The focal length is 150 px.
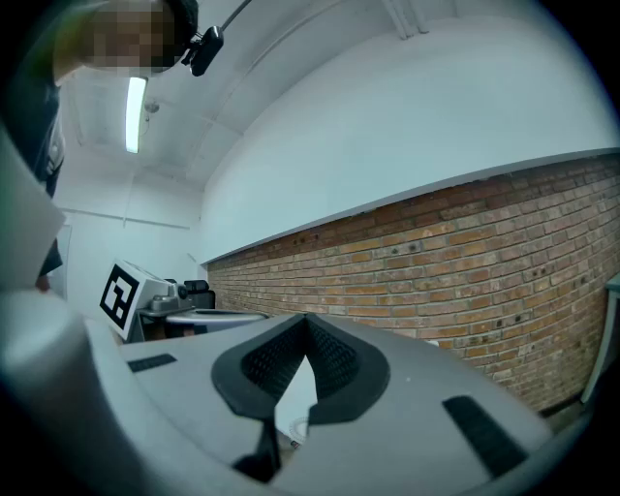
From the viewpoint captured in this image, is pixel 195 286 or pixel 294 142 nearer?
pixel 294 142

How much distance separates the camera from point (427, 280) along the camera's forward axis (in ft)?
1.795

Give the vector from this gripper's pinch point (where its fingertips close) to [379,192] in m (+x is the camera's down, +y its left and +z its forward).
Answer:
(-0.285, -0.315, 0.484)

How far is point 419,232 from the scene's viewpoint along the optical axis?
588 millimetres

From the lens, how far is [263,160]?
121.1 cm

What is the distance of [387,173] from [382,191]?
8.7 centimetres

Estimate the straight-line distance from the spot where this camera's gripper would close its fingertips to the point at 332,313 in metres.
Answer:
0.816

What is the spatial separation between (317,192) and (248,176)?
3.131 feet

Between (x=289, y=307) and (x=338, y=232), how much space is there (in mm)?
660

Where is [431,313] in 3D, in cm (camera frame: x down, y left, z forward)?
(31.2, -55.3, 51.3)

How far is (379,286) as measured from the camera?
68.2 cm

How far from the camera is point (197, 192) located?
101.27 inches

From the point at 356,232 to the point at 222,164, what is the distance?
252.9 centimetres

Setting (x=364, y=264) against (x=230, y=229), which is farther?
(x=230, y=229)

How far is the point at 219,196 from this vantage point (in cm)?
189.0

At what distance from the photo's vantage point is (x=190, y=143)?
162.9 centimetres

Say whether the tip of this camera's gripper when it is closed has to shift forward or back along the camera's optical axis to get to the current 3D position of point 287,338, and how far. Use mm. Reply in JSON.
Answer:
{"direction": "back", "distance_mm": 26}

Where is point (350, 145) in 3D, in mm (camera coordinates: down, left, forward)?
(-535, -220, 689)

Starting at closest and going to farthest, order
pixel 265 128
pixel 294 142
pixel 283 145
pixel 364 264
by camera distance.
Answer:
1. pixel 364 264
2. pixel 294 142
3. pixel 283 145
4. pixel 265 128

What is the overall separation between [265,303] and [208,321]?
123.4 centimetres

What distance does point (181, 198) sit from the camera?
92.94 inches

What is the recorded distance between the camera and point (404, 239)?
631 mm

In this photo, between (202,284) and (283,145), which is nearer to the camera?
(283,145)

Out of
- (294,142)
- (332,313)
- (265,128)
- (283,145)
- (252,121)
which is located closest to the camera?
(332,313)

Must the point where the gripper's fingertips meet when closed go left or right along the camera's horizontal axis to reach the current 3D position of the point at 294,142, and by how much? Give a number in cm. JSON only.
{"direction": "left", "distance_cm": 10.2}

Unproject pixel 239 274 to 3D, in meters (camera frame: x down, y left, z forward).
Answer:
(0.340, 0.790, 1.552)

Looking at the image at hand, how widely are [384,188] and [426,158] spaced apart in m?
0.232
